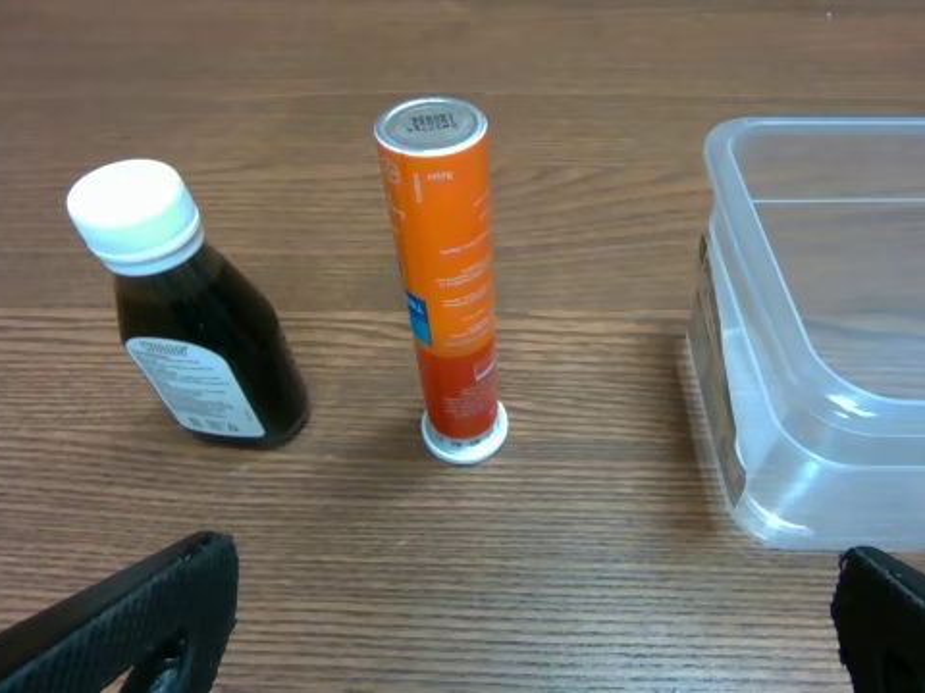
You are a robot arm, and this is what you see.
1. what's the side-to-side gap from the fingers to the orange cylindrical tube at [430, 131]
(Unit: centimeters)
Laterally, the orange cylindrical tube at [430, 131] lies away from the gripper tips by 2.4 cm to the left.
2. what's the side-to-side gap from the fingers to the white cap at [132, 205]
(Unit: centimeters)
Laterally, the white cap at [132, 205] lies away from the gripper tips by 10.9 cm to the left.
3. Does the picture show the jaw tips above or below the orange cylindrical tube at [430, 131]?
The jaw tips appear below the orange cylindrical tube at [430, 131] in the picture.
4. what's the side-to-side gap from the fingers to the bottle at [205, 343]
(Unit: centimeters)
Laterally, the bottle at [205, 343] lies away from the gripper tips by 10.5 cm to the left.
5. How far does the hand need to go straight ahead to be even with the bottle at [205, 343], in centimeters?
The approach depth from the fingertips to the bottle at [205, 343] is about 10.9 cm.
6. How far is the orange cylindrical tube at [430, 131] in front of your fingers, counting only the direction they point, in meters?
The along-axis distance from the fingertips to the orange cylindrical tube at [430, 131] works out to 0.086 m.
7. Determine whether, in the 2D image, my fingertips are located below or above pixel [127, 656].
The fingertips appear above pixel [127, 656] in the 2D image.
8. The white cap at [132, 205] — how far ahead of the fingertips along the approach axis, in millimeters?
Ignoring sideways offset, the white cap at [132, 205] is ahead of the fingertips along the tool axis by 97 mm.
